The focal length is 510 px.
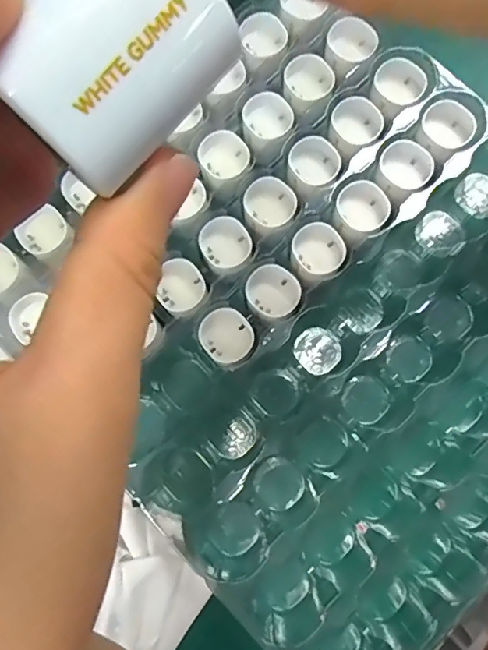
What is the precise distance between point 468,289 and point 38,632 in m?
0.298

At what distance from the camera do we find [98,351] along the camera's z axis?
8.8 centimetres

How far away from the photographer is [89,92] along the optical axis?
0.256 ft

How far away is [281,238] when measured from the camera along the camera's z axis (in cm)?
30.4

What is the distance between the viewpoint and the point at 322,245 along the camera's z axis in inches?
11.93

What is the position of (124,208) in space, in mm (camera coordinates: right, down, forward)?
(-22, -21, 94)

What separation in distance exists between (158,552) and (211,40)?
0.273 meters

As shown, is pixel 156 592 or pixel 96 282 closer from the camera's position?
pixel 96 282

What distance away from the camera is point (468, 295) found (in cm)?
31.6

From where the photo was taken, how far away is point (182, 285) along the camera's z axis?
30.3cm

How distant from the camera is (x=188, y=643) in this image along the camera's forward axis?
287 mm

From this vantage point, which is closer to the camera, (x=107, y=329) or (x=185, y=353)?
(x=107, y=329)

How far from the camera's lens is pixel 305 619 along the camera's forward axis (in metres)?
0.280

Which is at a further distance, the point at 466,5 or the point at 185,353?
the point at 185,353

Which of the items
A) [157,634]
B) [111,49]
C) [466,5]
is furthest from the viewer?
[157,634]

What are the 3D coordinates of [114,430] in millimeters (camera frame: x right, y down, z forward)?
(-21, 17, 85)

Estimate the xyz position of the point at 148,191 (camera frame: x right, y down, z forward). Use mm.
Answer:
(-18, -25, 95)

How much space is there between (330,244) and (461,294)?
0.089 metres

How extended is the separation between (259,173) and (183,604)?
9.92 inches

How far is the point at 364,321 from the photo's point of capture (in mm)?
329

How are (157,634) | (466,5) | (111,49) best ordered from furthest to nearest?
(157,634) → (466,5) → (111,49)

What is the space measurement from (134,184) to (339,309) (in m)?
0.252
